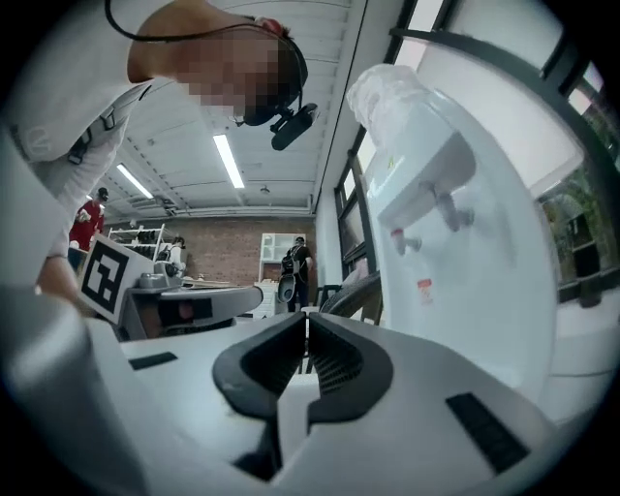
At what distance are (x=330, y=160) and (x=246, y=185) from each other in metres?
1.961

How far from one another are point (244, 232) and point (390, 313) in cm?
379.7

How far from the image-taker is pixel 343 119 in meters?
1.552

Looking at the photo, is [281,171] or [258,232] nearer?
[281,171]

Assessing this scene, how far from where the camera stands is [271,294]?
266.4cm

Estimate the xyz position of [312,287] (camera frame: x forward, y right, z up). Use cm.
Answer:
(321.9, 3.8, -94.5)

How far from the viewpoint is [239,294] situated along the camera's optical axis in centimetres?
14.1

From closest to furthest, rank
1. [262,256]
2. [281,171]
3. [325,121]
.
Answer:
[325,121], [281,171], [262,256]

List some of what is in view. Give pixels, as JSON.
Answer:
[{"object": "dispenser", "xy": [465, 243]}]

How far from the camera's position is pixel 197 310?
11.2cm

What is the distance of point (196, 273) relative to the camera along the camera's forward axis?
310.0 centimetres

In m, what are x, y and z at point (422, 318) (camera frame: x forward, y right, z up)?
(0.211, 0.203, -0.132)

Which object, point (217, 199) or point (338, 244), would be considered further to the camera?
point (217, 199)

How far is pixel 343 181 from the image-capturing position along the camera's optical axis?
2.576 m

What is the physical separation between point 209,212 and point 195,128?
2144 millimetres

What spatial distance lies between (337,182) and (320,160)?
0.538 meters

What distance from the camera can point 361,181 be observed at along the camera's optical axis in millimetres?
1760

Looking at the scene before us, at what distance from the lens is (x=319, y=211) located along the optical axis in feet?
10.726
